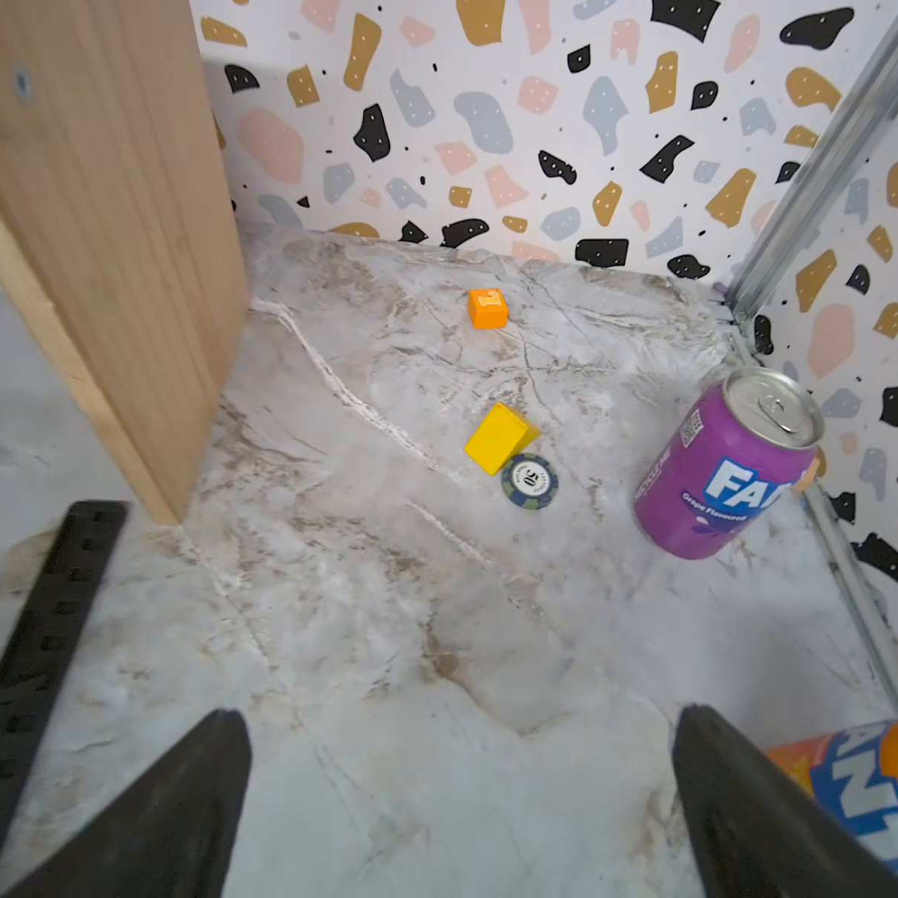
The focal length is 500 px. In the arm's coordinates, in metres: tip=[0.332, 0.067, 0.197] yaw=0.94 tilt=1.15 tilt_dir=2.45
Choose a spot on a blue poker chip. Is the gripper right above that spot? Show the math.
Blue poker chip: pixel (527, 475)
Going straight down, the gripper lands at: (416, 826)
Error right in the picture ≈ 0.064 m
Error up in the picture ≈ 0.188 m
Picture right, in the arm's axes = (cos(yaw), sin(yaw)) = (cos(0.94), sin(0.94)) = (0.590, 0.808)
Picture up, in the arm's axes = (-sin(yaw), cos(yaw)) = (-0.808, 0.590)
Move = error right · picture right + error up · picture up = 0.064 · (0.590, 0.808) + 0.188 · (-0.808, 0.590) = (-0.114, 0.163) m
New position = tip + move = (0.332, 0.067) + (-0.114, 0.163) = (0.218, 0.230) m
Distance to move = √((-0.114)² + 0.163²) = 0.199 m
Lined up (within 0.02 m)? 0.199 ≥ 0.02, so no
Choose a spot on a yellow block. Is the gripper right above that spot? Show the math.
Yellow block: pixel (502, 438)
Going straight down, the gripper lands at: (416, 826)
Error right in the picture ≈ 0.044 m
Error up in the picture ≈ 0.207 m
Picture right, in the arm's axes = (cos(yaw), sin(yaw)) = (cos(0.94), sin(0.94)) = (0.590, 0.808)
Picture up, in the arm's axes = (-sin(yaw), cos(yaw)) = (-0.808, 0.590)
Move = error right · picture right + error up · picture up = 0.044 · (0.590, 0.808) + 0.207 · (-0.808, 0.590) = (-0.141, 0.158) m
New position = tip + move = (0.332, 0.067) + (-0.141, 0.158) = (0.191, 0.225) m
Distance to move = √((-0.141)² + 0.158²) = 0.212 m
Lined up (within 0.02 m)? 0.212 ≥ 0.02, so no
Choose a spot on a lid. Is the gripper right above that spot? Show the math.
Lid: pixel (767, 400)
Going straight down, the gripper lands at: (416, 826)
Error right in the picture ≈ 0.169 m
Error up in the picture ≈ 0.167 m
Picture right, in the arm's axes = (cos(yaw), sin(yaw)) = (cos(0.94), sin(0.94)) = (0.590, 0.808)
Picture up, in the arm's axes = (-sin(yaw), cos(yaw)) = (-0.808, 0.590)
Move = error right · picture right + error up · picture up = 0.169 · (0.590, 0.808) + 0.167 · (-0.808, 0.590) = (-0.035, 0.235) m
New position = tip + move = (0.332, 0.067) + (-0.035, 0.235) = (0.297, 0.302) m
Distance to move = √((-0.035)² + 0.235²) = 0.238 m
Lined up (within 0.02 m)? 0.238 ≥ 0.02, so no
